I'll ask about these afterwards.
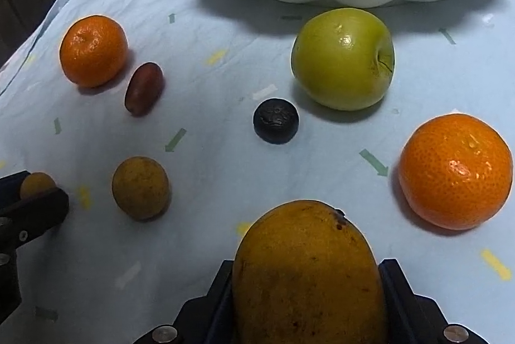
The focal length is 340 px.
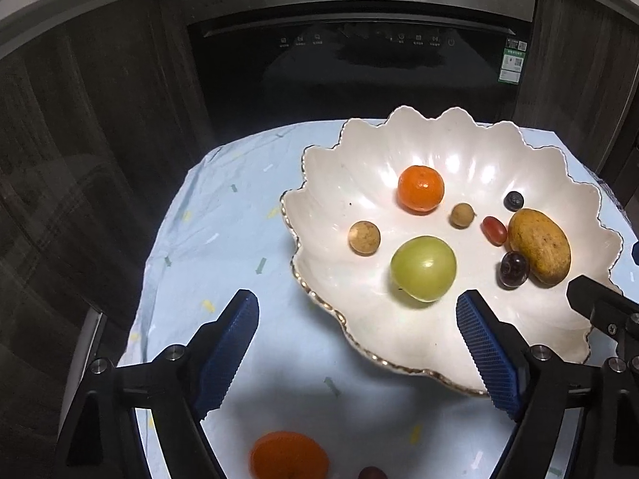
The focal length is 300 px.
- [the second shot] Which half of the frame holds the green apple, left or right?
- Right.
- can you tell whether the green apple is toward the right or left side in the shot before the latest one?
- Right.
